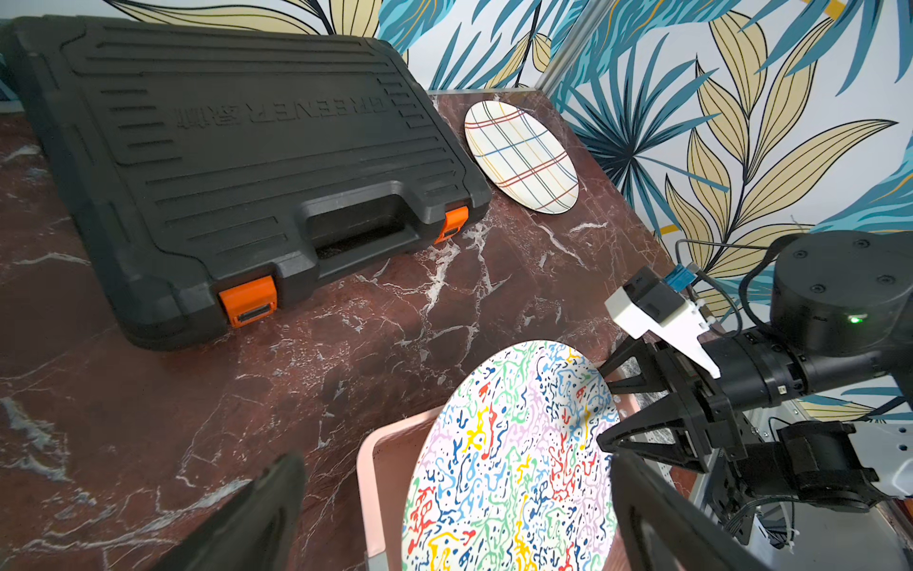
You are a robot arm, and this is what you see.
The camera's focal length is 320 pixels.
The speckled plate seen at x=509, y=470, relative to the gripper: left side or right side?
right
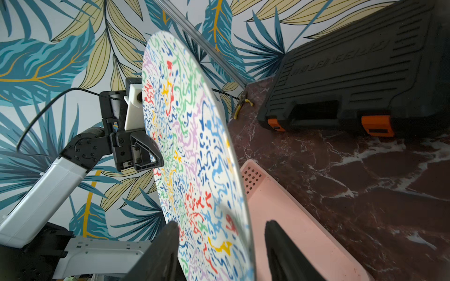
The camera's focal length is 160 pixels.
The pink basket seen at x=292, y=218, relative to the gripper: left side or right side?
right
